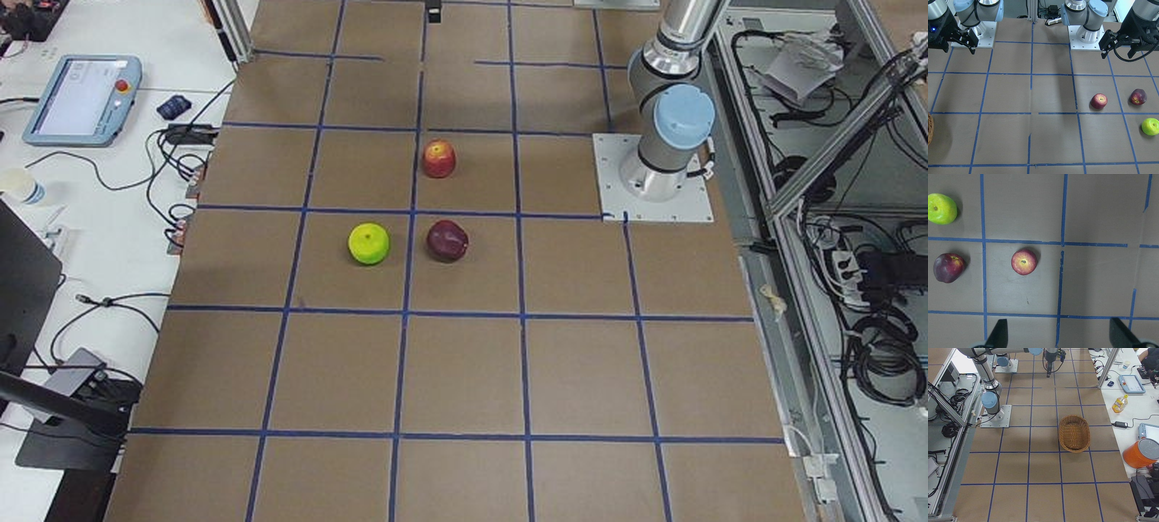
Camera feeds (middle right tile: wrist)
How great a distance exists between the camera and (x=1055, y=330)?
1.833ft

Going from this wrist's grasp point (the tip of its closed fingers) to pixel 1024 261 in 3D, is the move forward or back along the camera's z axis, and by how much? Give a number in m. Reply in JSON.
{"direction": "forward", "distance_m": 0.301}

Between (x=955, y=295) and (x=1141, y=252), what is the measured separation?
0.60 m

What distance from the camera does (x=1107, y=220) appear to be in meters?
0.50

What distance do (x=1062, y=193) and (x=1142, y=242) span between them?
284mm

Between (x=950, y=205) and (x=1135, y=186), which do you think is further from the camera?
(x=1135, y=186)

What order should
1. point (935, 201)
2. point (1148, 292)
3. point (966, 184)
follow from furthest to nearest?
point (1148, 292) → point (966, 184) → point (935, 201)

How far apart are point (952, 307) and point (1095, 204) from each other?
21.65 inches

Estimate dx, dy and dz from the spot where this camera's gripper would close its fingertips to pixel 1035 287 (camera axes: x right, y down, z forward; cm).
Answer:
(-4.1, 2.5, 37.4)

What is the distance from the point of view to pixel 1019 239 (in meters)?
0.51

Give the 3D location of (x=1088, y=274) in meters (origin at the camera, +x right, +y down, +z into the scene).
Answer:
(0.139, 0.039, 0.526)

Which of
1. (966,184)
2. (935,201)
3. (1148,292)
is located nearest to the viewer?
(935,201)

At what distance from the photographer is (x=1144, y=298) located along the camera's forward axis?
54.0cm

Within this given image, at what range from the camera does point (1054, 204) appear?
490 millimetres

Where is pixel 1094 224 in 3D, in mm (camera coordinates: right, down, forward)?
(150, -111, 500)

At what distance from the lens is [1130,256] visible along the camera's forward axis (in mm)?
516

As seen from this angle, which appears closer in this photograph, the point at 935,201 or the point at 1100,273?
the point at 935,201

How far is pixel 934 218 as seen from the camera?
0.44 metres

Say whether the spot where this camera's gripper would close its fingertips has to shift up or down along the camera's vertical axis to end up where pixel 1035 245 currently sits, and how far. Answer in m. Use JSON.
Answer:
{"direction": "up", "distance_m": 0.105}

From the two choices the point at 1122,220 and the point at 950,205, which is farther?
the point at 1122,220

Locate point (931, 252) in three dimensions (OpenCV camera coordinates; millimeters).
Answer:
(-349, -29, 515)

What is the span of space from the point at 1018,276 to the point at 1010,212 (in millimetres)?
194

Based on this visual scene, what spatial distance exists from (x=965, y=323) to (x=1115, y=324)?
21.56 inches

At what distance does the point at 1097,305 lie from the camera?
0.54m

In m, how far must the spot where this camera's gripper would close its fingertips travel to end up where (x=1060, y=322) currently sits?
0.42

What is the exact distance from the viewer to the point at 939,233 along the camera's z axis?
0.51 m

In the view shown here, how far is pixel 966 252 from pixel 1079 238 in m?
0.35
